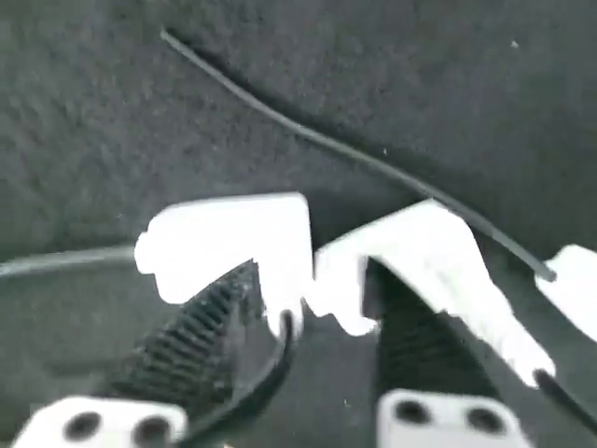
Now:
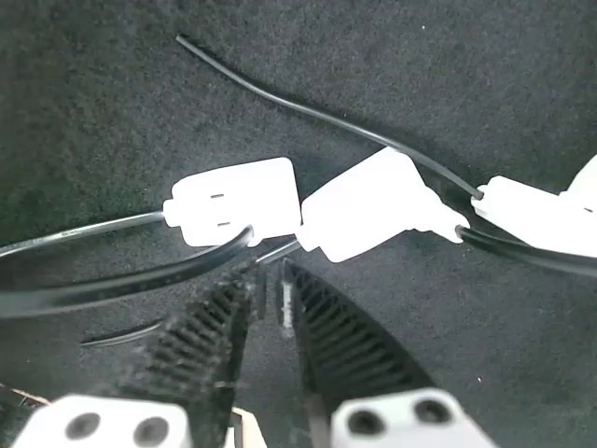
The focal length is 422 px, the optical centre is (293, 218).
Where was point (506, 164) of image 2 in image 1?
[586, 229]
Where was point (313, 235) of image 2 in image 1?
[327, 301]
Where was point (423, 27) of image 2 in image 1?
[513, 43]
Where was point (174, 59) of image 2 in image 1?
[159, 61]
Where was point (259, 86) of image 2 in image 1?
[272, 105]
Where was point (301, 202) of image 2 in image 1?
[315, 250]
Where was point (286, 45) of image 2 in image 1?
[315, 53]
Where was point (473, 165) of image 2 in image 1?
[540, 225]
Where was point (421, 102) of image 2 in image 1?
[490, 143]
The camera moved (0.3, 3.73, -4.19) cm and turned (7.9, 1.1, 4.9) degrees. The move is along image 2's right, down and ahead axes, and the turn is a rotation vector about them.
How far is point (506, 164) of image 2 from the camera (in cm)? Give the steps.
In image 1: (586, 229)
Lens distortion: small
With the camera's turn undone = (586, 229) rotated by (-7.9, -1.1, -4.9) degrees = (579, 262)
Shift in y = 262 − 164 = 98 px
Pixels from centre = 262 − 218 = 44 px
Depth = (focal length × move down − pixels from centre × move ahead) ÷ shift = (422 × 3.73 − 44 × (-4.19)) ÷ 98 = (1574.06 − (-184.36)) ÷ 98 = 1758.42 ÷ 98 = 17.9 cm
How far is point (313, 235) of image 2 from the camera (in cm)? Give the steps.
In image 1: (327, 301)
Lens distortion: small
With the camera's turn undone = (327, 301) rotated by (-7.9, -1.1, -4.9) degrees = (330, 360)
Shift in y = 360 − 235 = 125 px
Pixels from centre = 360 − 218 = 142 px
Depth = (focal length × move down − pixels from centre × move ahead) ÷ shift = (422 × 3.73 − 142 × (-4.19)) ÷ 125 = (1574.06 − (-594.98)) ÷ 125 = 2169.04 ÷ 125 = 17.4 cm
